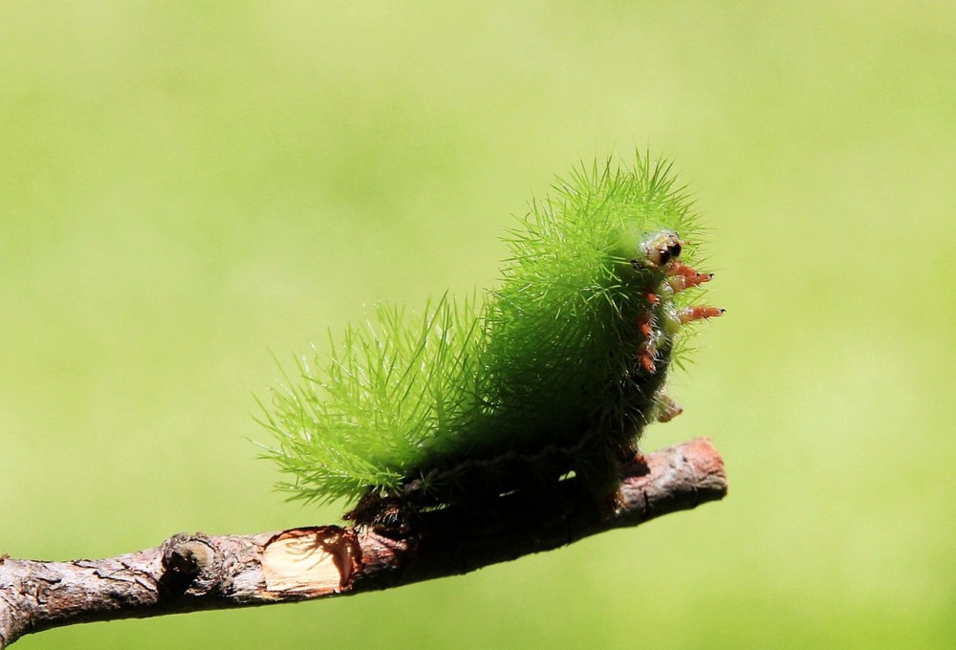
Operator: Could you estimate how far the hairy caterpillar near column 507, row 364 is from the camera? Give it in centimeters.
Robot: 13.8
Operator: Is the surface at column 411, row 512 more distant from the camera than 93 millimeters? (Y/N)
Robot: Y
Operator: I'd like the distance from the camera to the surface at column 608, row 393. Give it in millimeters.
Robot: 137
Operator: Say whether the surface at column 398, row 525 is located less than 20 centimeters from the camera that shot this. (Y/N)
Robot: Y
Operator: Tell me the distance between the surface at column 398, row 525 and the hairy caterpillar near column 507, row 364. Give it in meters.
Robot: 0.019
